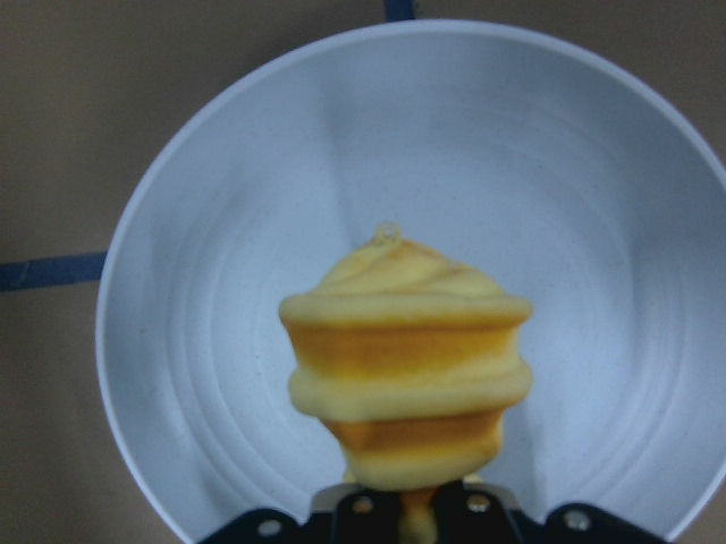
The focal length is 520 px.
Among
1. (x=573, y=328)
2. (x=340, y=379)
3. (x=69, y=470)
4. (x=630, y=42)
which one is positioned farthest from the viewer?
(x=69, y=470)

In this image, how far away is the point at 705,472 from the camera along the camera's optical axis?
0.165 meters

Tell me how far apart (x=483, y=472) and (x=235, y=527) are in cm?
11.4

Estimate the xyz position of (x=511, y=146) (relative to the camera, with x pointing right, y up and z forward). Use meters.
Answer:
(0.044, 0.038, 0.164)

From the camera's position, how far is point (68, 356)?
187 millimetres

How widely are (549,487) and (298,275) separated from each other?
0.119 metres

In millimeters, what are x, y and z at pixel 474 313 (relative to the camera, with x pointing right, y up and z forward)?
(21, -9, 106)

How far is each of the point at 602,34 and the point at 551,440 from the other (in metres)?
0.136

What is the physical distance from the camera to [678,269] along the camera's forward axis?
16.2 cm

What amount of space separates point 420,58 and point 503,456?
139mm

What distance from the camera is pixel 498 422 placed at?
0.367 ft

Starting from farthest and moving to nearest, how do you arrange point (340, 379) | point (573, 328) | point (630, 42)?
point (573, 328) → point (630, 42) → point (340, 379)

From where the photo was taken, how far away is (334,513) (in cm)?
11.1

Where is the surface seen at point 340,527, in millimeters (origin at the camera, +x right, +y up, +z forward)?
(-6, -52, 106)

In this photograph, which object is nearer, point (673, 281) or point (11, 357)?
point (673, 281)

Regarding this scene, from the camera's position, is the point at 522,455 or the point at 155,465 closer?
the point at 155,465

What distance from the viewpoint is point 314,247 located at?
0.173 metres

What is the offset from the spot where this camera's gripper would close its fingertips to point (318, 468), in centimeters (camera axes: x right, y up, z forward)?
(-3.0, -1.4, 3.5)

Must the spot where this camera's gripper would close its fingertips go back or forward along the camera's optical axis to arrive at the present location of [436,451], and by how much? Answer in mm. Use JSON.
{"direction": "back", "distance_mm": 52}

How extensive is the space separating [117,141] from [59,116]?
0.019 meters

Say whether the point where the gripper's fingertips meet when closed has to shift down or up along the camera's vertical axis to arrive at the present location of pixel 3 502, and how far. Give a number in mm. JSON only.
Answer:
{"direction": "down", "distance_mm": 32}

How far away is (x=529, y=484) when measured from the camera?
19.2 cm

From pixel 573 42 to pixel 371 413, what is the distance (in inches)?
4.97

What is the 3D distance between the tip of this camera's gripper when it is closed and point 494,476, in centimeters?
5.1

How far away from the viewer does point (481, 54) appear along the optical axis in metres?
0.147

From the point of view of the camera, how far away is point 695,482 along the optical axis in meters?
0.166

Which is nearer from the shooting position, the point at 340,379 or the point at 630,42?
the point at 340,379
